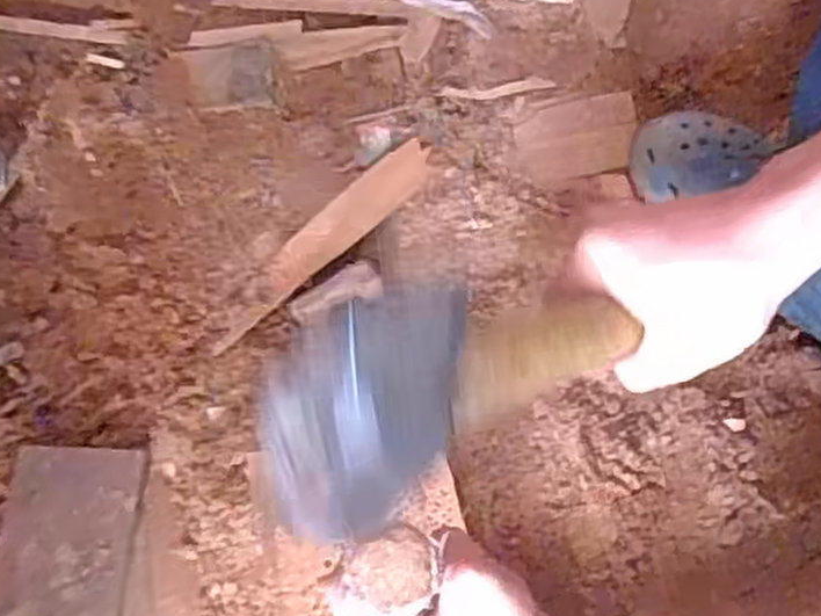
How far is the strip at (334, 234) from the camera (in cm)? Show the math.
Opposite edges: (210, 349), (428, 163)
Actual size: about 23.6 cm
Apparent size = sqrt((428 - 210)^2 + (349 - 163)^2) = 287 px
Focal length: about 910 px
Distance = focal length * actual size / apparent size = 910 * 23.6 / 287 = 74.8 cm
